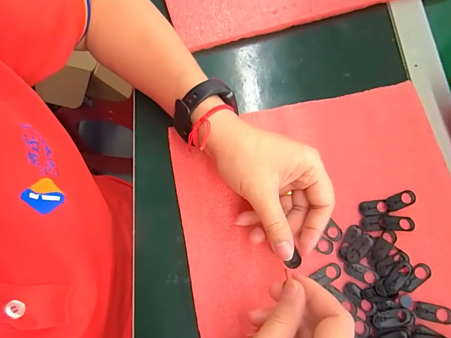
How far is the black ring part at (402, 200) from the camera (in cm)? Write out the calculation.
Edges: (386, 207), (414, 194)
Real size ≈ 2.9 cm
Apparent size = sqrt((414 - 386)^2 + (207 - 194)^2) = 31 px
Focal length ≈ 300 px
Depth = focal length * real size / apparent size = 300 * 2.9 / 31 = 28.1 cm
